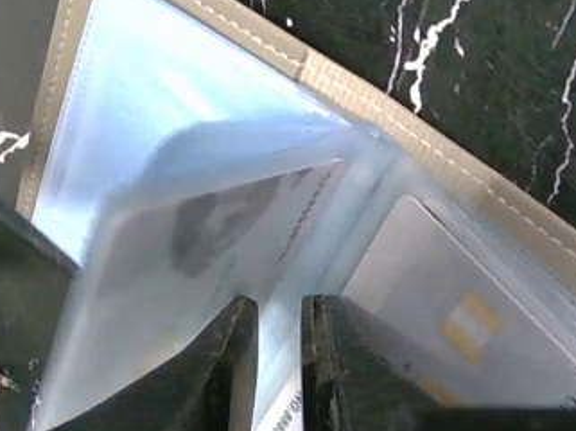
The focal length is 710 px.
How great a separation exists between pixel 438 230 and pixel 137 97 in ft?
0.240

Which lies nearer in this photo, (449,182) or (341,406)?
(341,406)

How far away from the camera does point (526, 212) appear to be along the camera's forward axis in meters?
0.126

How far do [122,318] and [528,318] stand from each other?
0.070 metres

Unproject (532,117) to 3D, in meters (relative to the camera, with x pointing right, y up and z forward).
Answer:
(0.043, 0.017, 0.123)

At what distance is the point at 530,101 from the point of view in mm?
122

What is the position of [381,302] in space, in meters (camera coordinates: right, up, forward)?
(0.018, -0.017, 0.135)

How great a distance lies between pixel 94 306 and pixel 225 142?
4.1cm

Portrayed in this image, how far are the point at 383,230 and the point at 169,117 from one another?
2.08 inches

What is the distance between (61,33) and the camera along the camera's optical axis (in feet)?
0.606

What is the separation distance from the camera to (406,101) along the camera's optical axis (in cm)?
13.6

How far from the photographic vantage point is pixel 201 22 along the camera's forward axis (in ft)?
0.500

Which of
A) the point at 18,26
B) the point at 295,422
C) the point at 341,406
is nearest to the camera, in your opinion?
the point at 341,406

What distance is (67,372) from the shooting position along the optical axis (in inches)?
4.88

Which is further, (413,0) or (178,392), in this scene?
(413,0)

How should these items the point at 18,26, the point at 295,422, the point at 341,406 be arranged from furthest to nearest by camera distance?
the point at 18,26
the point at 295,422
the point at 341,406

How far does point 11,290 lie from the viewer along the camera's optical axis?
12.1 centimetres

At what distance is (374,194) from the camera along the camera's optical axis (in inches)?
5.25

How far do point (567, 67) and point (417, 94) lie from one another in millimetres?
28

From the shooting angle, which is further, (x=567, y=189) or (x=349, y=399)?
(x=567, y=189)

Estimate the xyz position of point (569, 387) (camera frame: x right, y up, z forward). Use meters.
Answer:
(0.046, -0.028, 0.114)

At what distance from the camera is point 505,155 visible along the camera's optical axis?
127 millimetres
